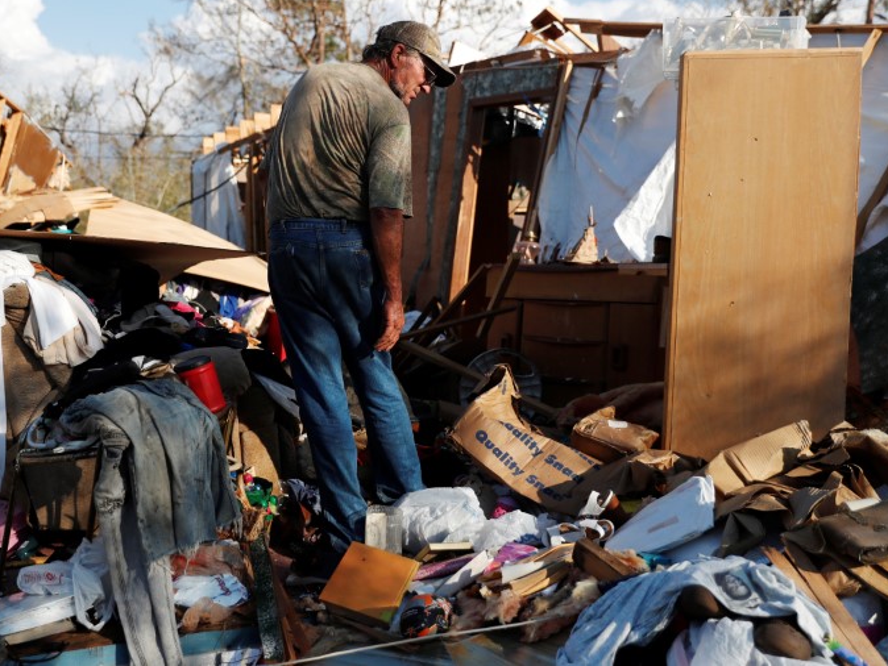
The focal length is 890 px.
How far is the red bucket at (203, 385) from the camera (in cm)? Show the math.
Edges: (189, 358), (223, 411)
Physical span: about 27.2 cm
Span in the image = sqrt((223 - 189)^2 + (411 - 358)^2) = 63 px
Depth = focal length * physical span / span in the image = 890 * 27.2 / 63 = 384.3 cm
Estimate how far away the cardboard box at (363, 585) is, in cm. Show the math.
Edges: (384, 550), (350, 619)
Physical span: about 24.0 cm
Span in the image = sqrt((384 - 350)^2 + (619 - 550)^2) = 77 px
Depth = focal length * physical span / span in the image = 890 * 24.0 / 77 = 277.4 cm
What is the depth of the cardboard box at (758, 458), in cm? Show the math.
Edges: (704, 474), (810, 427)
Physical span: about 40.5 cm
Span in the image = sqrt((810 - 704)^2 + (474 - 427)^2) = 116 px
Depth = focal length * physical span / span in the image = 890 * 40.5 / 116 = 310.7 cm
